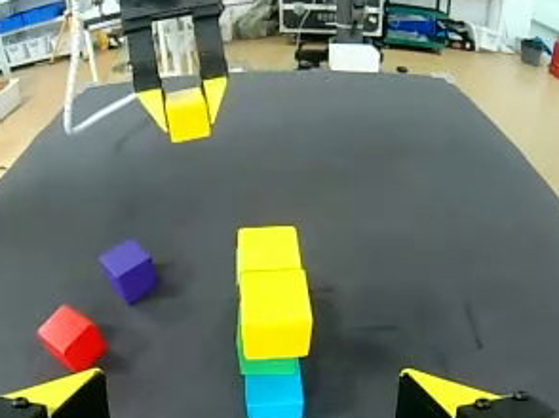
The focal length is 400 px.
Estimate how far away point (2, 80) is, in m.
2.711
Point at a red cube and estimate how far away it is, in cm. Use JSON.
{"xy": [71, 335], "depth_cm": 22.9}
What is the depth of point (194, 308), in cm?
28.3
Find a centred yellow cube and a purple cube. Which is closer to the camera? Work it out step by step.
Centred yellow cube: pixel (278, 316), depth ≈ 16.7 cm
Purple cube: pixel (130, 268), depth ≈ 27.3 cm
Comparison: 16.7 < 27.3
Answer: centred yellow cube
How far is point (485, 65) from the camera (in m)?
3.130
